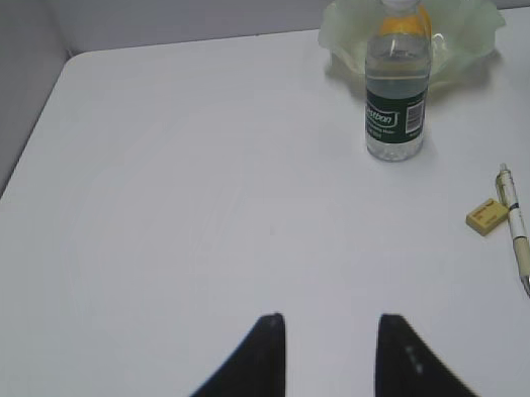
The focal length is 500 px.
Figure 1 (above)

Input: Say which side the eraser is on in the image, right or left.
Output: Right
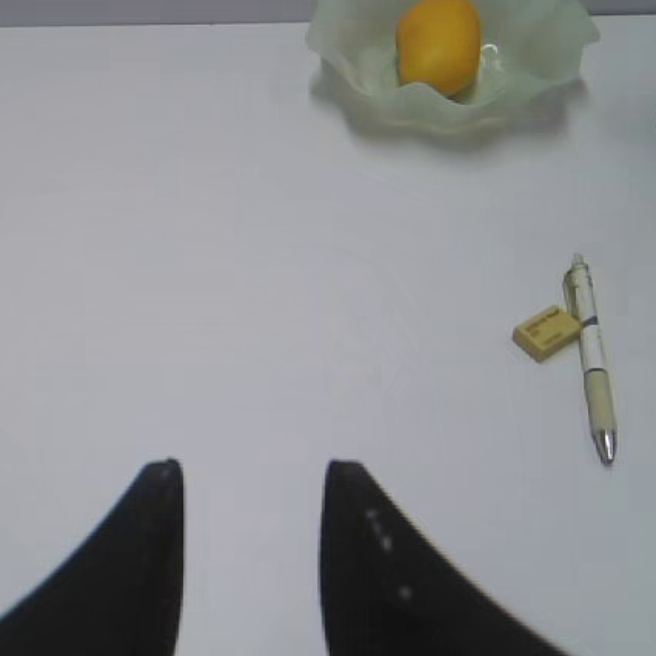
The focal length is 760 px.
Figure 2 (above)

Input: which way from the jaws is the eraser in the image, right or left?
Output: Right
